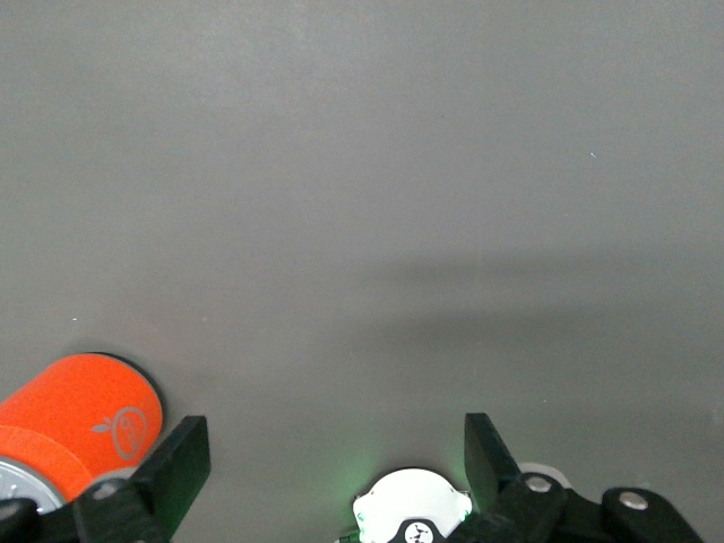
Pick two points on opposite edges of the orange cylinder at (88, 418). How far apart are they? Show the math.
Physical size: about 18.4 cm
Opposite edges: (21, 470), (143, 376)
Size in pixels = sqrt((143 - 21)^2 + (470 - 376)^2) = 154 px
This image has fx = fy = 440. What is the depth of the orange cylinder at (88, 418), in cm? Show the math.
Depth = focal length * physical size / size in pixels = 440 * 18.4 / 154 = 52.6 cm
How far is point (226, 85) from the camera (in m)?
0.515
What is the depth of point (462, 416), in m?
0.653
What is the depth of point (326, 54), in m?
0.504
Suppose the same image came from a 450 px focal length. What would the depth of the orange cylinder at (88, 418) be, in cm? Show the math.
Depth = focal length * physical size / size in pixels = 450 * 18.4 / 154 = 53.8 cm
